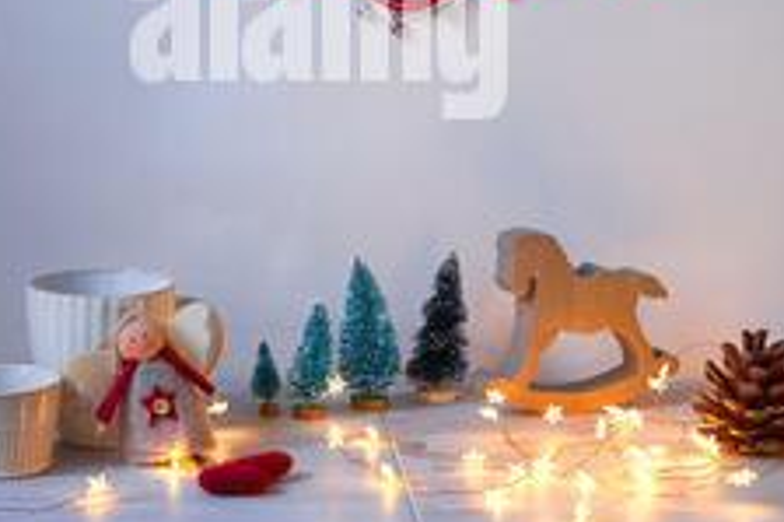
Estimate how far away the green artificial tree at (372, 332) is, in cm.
138.2
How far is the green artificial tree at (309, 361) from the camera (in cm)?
135.9
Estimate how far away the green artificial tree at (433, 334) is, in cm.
140.2
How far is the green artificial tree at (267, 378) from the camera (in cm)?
136.5
